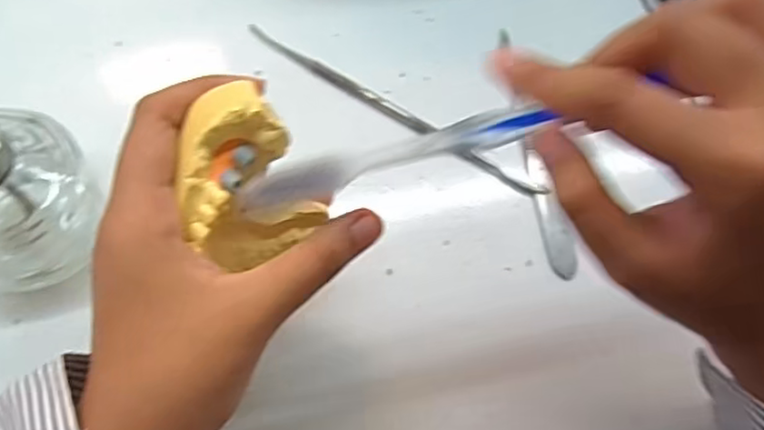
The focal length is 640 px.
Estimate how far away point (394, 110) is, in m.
0.323
